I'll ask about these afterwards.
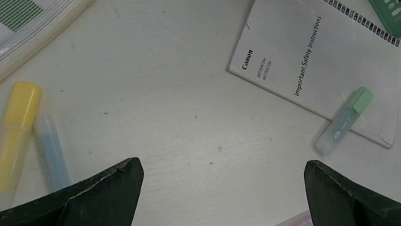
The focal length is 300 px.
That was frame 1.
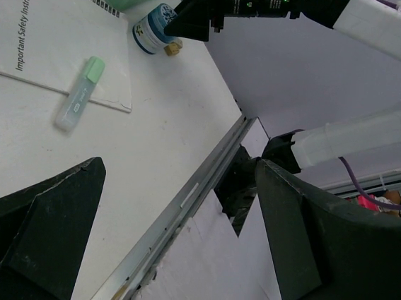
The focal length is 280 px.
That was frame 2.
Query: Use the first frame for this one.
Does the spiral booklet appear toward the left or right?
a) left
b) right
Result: b
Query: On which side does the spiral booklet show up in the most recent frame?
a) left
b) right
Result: a
